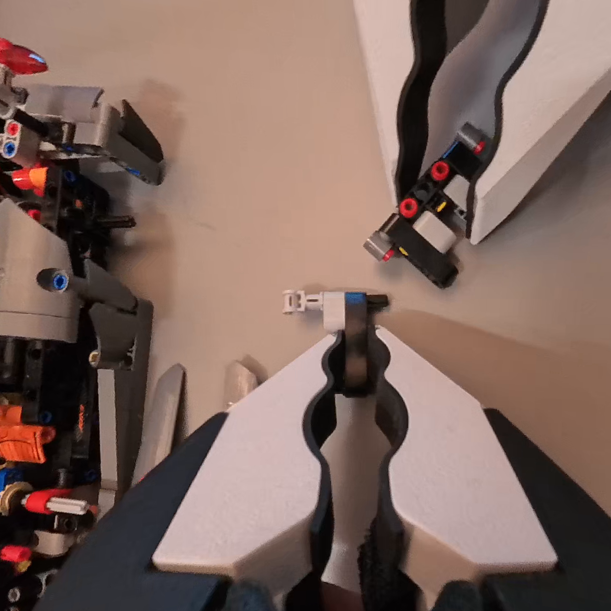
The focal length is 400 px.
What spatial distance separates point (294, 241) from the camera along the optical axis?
173mm

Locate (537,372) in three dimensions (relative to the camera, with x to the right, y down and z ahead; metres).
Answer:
(0.081, 0.024, 0.129)

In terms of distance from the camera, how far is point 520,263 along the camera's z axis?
14.1 centimetres

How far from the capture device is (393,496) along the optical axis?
0.067 meters

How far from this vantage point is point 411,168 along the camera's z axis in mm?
142

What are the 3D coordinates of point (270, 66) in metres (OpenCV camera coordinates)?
(-0.012, -0.098, 0.196)

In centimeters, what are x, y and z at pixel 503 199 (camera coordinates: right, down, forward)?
(6.0, -3.1, 12.2)

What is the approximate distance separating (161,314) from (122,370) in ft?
0.096

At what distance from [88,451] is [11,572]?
47 millimetres

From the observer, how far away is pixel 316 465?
0.250 feet

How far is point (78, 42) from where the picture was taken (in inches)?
9.29

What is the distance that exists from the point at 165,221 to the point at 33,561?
150 millimetres

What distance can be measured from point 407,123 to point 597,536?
12.0 cm

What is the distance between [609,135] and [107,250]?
0.681ft

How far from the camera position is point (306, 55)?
191 mm

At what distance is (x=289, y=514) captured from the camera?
0.217ft

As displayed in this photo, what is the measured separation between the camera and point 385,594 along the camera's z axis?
0.127 meters
